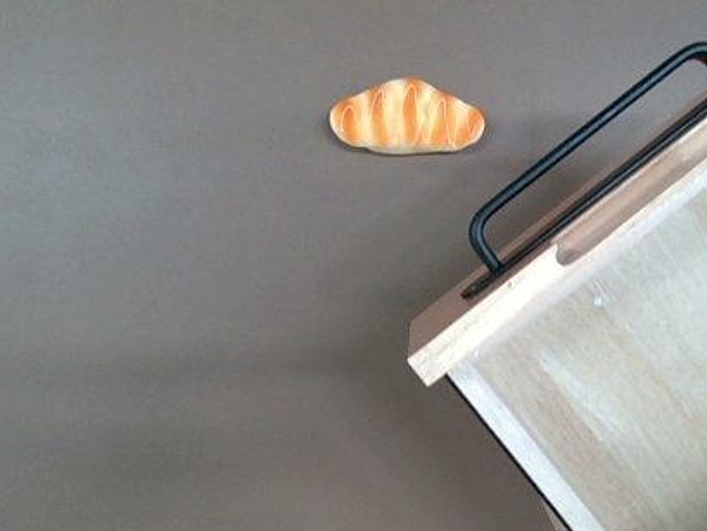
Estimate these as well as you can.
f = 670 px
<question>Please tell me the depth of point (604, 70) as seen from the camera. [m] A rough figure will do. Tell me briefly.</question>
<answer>The range from the camera to point (604, 70) is 0.60 m.</answer>
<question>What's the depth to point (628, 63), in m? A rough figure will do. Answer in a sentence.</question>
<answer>The estimated depth of point (628, 63) from the camera is 0.60 m.</answer>
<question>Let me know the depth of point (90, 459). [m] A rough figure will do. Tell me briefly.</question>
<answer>The distance from the camera to point (90, 459) is 0.65 m.</answer>
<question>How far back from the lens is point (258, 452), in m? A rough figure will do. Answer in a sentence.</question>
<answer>From the look of it, point (258, 452) is 0.64 m from the camera.</answer>
